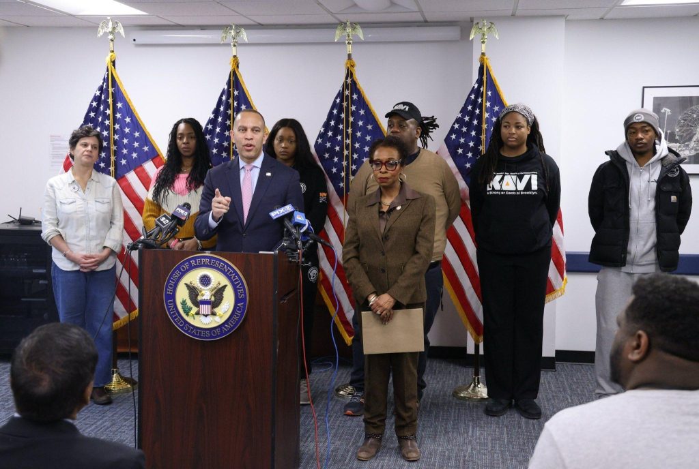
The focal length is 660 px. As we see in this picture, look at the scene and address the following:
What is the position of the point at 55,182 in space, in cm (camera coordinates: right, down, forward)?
(-188, -33, 419)

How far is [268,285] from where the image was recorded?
2604 millimetres

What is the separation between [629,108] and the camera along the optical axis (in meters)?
5.09

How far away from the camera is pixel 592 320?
17.2ft

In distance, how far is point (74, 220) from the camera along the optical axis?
415cm

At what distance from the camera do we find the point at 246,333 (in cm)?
263

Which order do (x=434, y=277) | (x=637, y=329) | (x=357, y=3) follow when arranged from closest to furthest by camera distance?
1. (x=637, y=329)
2. (x=434, y=277)
3. (x=357, y=3)

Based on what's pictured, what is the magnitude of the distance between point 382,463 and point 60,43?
14.7ft

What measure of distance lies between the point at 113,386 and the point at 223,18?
2874 millimetres

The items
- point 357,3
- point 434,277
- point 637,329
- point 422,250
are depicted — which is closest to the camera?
point 637,329

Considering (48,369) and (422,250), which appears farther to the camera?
(422,250)

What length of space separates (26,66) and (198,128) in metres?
2.35

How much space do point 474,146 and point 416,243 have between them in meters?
1.40

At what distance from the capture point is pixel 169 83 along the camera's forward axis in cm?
557

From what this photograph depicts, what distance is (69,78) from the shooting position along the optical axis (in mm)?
5625

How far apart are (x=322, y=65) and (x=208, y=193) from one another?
2484 mm

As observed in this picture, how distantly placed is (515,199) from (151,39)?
3.38m

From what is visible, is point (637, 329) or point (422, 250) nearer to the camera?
point (637, 329)

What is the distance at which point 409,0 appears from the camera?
454 centimetres

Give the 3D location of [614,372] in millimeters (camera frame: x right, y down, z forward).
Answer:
(499, 261, 1236)

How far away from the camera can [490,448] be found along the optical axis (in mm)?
3496

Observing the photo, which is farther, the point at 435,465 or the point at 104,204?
the point at 104,204

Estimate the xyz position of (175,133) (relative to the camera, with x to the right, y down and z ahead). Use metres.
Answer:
(-1.14, -0.67, 4.31)
